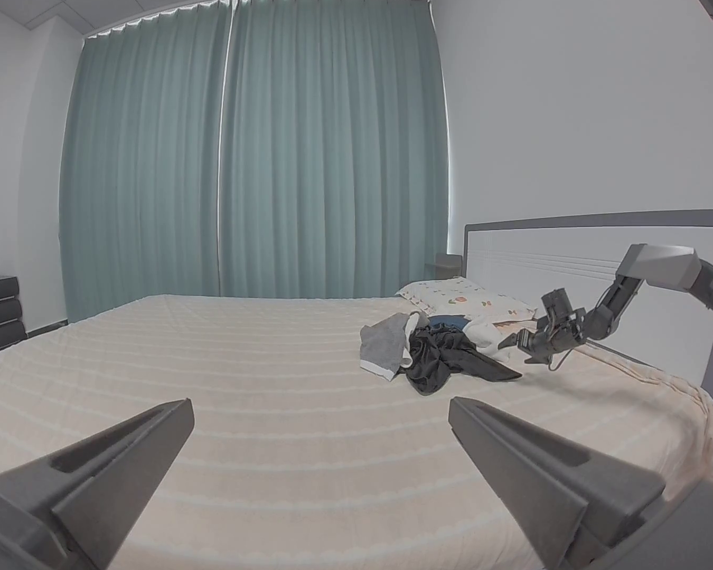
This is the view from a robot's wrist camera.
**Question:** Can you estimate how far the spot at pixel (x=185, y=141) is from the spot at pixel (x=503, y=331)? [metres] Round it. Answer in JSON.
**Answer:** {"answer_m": 2.3}

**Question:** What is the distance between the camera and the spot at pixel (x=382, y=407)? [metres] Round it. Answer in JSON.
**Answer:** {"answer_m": 0.6}

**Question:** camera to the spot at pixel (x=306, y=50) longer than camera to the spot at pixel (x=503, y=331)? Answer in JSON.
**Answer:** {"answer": true}

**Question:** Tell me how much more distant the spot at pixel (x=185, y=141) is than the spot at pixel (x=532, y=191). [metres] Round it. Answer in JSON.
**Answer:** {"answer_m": 0.5}

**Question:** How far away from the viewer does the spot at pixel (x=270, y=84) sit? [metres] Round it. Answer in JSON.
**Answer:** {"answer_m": 1.7}

